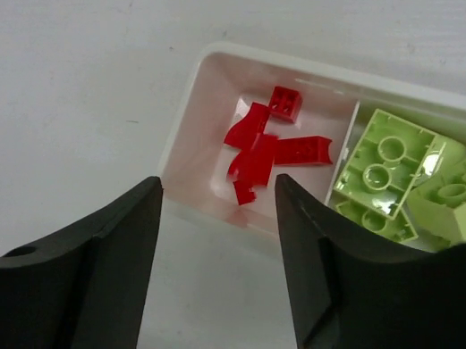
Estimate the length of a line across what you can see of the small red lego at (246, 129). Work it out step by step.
Actual size ≈ 3.3 cm
Opposite edges: (234, 146), (264, 105)
Apparent size = √((264 - 234)² + (146 - 105)²) = 51 px
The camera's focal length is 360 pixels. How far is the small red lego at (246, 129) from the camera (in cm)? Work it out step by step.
Depth = focal length × actual size / apparent size = 360 × 3.3 / 51 = 23.3 cm
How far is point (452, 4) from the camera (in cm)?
22.0
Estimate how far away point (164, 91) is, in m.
0.274
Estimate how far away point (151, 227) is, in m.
0.132
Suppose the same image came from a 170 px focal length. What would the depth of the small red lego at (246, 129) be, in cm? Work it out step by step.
Depth = focal length × actual size / apparent size = 170 × 3.3 / 51 = 11.0 cm
